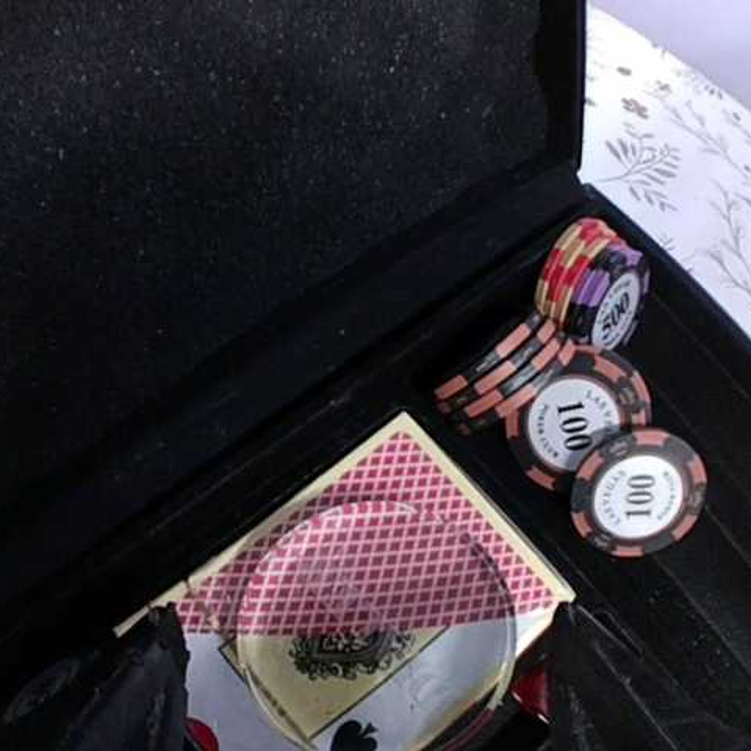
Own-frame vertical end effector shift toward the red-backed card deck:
up
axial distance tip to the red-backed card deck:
42 mm
